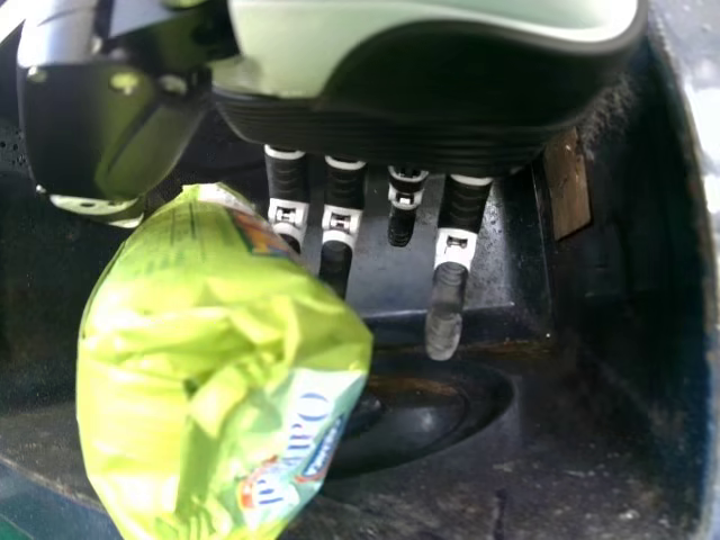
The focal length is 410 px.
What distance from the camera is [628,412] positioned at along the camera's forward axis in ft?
0.35

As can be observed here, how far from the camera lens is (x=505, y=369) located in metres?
0.23

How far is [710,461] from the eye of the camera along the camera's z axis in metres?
0.06

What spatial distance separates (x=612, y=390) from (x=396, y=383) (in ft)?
0.52

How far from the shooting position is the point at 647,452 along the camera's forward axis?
0.08 meters

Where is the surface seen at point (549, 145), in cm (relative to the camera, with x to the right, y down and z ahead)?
(10.0, -5.6, 22.1)

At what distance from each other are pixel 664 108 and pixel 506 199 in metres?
0.27

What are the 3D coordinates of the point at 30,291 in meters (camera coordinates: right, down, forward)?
(-0.217, 0.031, 0.201)

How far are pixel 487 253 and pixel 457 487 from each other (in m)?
0.26

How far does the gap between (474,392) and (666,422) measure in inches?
5.45

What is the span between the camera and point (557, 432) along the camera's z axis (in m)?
0.12

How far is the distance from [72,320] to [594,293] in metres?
0.30

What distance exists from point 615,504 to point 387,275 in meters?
0.29

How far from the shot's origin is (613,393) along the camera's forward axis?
0.12 meters

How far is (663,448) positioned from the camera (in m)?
0.08

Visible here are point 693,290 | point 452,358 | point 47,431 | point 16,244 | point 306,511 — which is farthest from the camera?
point 452,358

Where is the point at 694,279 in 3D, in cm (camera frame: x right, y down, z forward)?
(6.2, 0.7, 6.6)

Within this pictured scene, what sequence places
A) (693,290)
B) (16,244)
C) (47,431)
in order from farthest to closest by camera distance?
(16,244) → (47,431) → (693,290)

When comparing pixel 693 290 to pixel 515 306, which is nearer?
pixel 693 290

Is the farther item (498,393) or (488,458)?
(498,393)

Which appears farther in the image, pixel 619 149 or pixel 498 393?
pixel 498 393

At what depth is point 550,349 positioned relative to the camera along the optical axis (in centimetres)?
25.3

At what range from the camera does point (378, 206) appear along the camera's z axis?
362 millimetres
